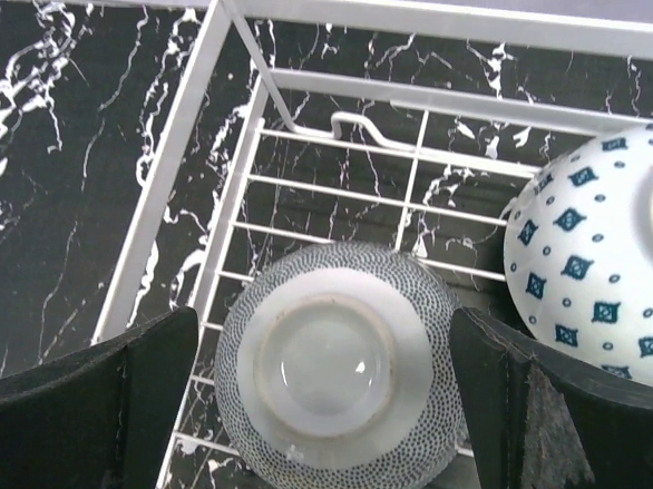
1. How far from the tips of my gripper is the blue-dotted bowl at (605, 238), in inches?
4.0
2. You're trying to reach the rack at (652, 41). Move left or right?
right
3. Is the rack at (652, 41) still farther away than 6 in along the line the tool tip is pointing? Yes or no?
No.
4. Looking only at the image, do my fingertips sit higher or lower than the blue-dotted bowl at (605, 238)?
Lower.
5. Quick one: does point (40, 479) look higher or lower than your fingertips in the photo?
Lower.
